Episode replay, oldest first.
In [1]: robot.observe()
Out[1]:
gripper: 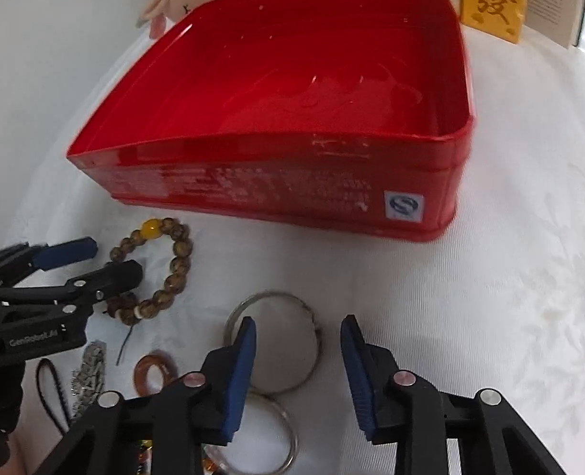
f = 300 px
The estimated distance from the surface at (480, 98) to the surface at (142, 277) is 260 mm.
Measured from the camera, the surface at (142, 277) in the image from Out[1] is 175 mm away.
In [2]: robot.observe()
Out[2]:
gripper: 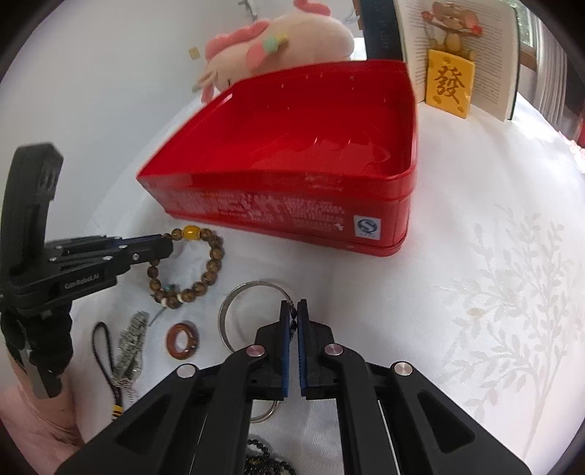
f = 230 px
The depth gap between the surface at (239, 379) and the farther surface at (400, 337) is 49 mm.
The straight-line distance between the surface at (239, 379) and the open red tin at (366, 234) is 101 mm.
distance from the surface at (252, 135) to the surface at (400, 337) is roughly 292 mm
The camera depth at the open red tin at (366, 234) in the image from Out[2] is 126 mm.
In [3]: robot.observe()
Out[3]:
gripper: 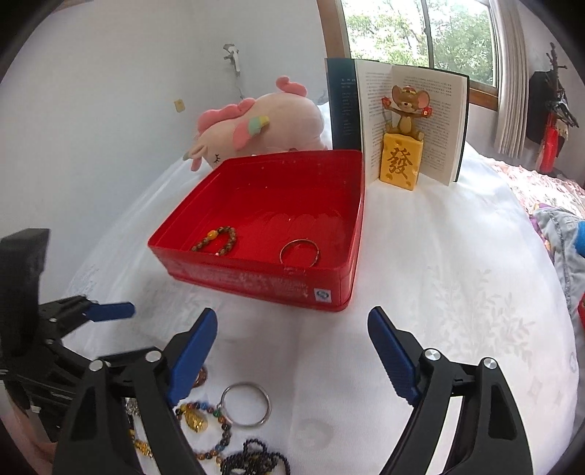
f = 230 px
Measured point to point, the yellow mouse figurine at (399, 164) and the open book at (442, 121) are 113 mm apart.
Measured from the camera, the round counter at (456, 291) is 193 mm away.
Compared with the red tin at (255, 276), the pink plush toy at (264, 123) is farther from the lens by 169 mm.
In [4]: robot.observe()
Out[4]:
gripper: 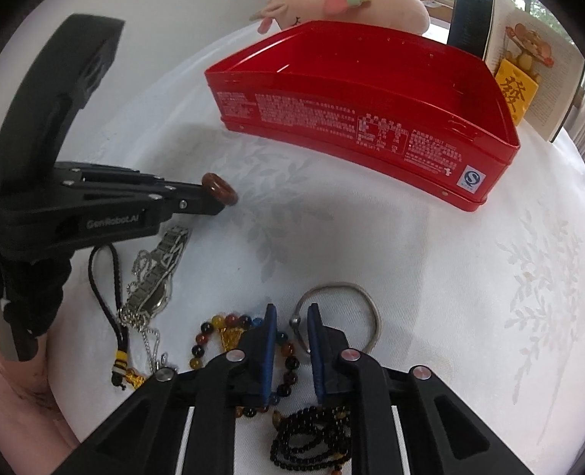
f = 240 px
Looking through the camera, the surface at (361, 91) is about 116 mm away.
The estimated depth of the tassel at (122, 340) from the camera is 126 mm.
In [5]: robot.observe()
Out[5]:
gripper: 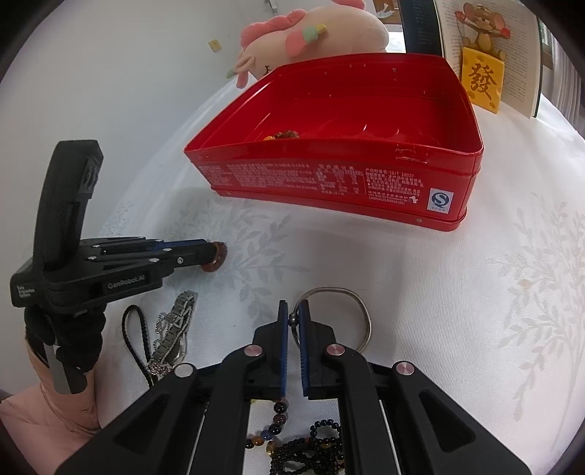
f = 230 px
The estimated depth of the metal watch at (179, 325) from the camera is 164 mm.
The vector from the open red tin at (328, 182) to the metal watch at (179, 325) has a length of 162 mm.
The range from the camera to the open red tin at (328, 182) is 148 mm.
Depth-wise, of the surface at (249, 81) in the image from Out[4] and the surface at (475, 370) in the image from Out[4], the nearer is the surface at (475, 370) in the image from Out[4].
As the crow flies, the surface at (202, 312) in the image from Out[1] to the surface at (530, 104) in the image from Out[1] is 256 mm.
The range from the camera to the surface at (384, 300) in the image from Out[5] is 127 mm.
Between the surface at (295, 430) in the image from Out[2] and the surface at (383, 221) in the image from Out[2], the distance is 129 mm.
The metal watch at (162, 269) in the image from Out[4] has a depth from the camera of 145 mm.
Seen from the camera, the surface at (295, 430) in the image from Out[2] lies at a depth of 99 mm.
